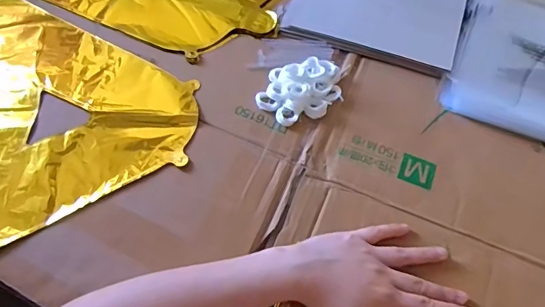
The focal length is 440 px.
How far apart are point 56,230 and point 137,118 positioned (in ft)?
0.500

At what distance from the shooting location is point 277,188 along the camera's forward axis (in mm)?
478

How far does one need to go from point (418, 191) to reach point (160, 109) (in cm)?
29.1

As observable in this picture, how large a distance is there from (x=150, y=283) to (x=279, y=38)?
1.173ft

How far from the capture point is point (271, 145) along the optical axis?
0.500 metres

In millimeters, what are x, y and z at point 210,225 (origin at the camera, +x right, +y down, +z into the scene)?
(-66, 74, 453)

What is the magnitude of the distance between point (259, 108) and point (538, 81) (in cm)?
31.1

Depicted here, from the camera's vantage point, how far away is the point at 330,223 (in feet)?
1.533

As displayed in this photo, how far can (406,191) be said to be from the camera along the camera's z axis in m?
0.492

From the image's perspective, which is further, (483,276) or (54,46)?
(54,46)

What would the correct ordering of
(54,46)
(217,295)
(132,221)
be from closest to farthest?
(217,295) → (132,221) → (54,46)

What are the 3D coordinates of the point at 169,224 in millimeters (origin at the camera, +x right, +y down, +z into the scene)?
(-108, 73, 446)

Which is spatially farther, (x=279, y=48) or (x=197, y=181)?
(x=279, y=48)

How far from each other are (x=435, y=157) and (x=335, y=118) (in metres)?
0.109

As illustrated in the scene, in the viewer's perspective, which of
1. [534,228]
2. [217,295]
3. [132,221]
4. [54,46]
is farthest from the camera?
[54,46]

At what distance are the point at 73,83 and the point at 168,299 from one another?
310 millimetres

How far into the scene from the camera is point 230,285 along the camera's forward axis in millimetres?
377

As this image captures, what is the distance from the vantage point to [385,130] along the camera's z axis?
52.6 cm

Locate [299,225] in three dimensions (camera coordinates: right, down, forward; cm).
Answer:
(2.4, 7.2, 46.3)

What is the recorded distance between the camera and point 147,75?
1.727 ft

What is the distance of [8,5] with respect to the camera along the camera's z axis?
566 millimetres

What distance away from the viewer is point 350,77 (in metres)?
0.554
